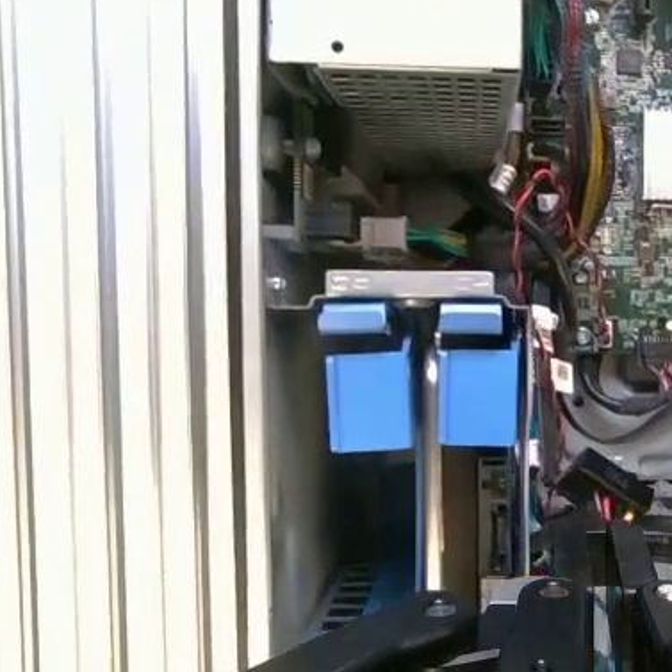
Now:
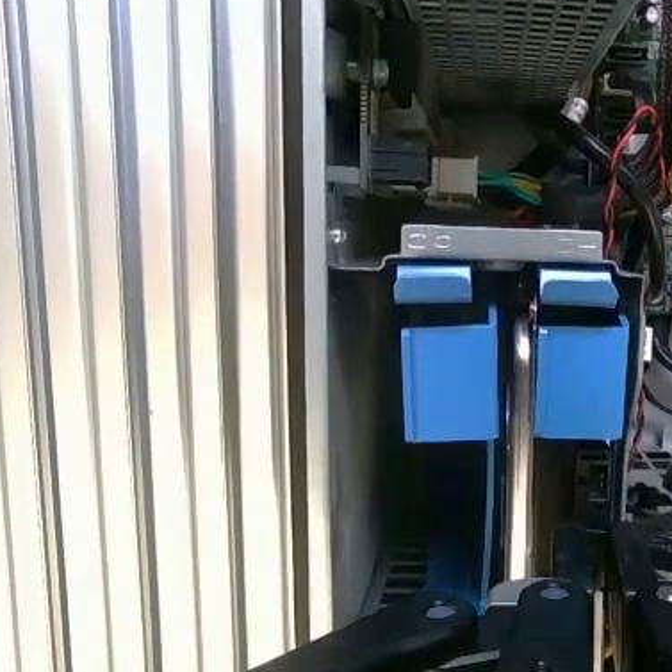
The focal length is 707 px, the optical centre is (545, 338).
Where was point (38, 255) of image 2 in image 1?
[24, 316]
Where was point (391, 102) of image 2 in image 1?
[325, 172]
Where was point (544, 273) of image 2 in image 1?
[444, 306]
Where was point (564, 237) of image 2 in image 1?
[463, 277]
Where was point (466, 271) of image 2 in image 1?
[381, 307]
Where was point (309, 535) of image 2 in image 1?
[248, 532]
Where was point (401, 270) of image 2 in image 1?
[327, 308]
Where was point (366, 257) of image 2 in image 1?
[299, 299]
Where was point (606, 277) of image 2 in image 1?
[497, 308]
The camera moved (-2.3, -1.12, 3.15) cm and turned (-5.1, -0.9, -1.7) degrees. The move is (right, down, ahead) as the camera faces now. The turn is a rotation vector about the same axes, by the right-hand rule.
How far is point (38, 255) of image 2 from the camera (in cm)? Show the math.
Match in image 1: (24, 316)
Lens distortion: too large to triangulate
Depth by eye ≈ 29.6 cm
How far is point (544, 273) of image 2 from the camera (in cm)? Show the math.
Match in image 1: (444, 306)
Lens distortion: small
Without the rotation = (444, 306) rotated by (5.1, 0.9, 1.7) degrees = (456, 240)
Parallax in x = 456 − 544 = -88 px
Pixels from centre = 456 − 545 = -89 px
Depth = (focal length × move right − pixels from centre × move ahead) / parallax = (707 × (-2.3) − (-89) × 3.15) / (-88) = (-1626.1 − (-280.35)) / (-88) = -1345.75 / (-88) = 15.3 cm
